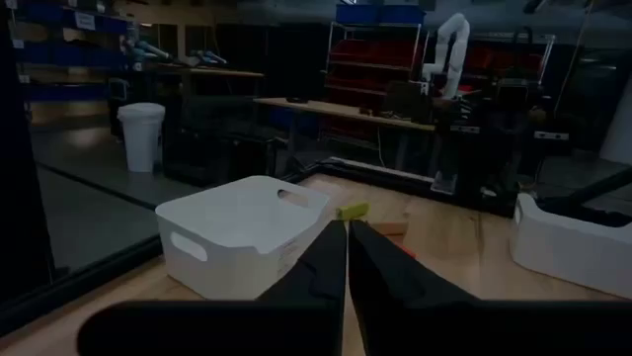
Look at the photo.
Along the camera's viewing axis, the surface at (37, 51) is 137 in out.
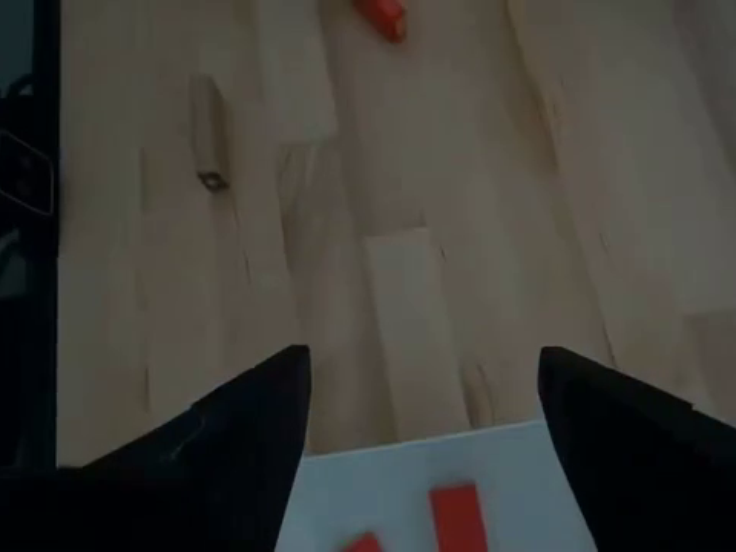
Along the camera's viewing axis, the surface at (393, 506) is 11 in out.
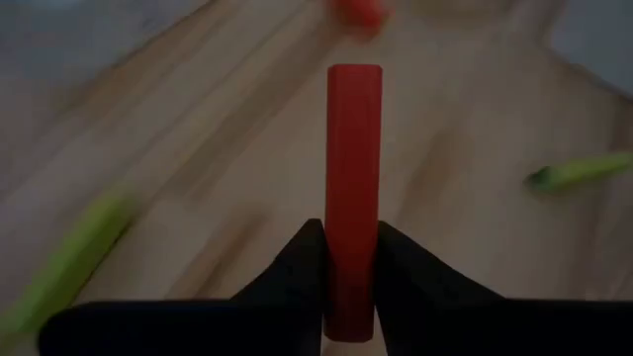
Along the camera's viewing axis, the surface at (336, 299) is 3 in out.
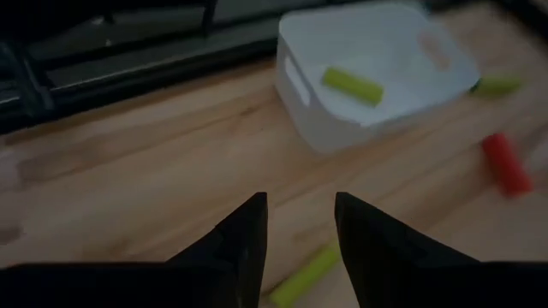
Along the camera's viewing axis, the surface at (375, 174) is 12 in out.
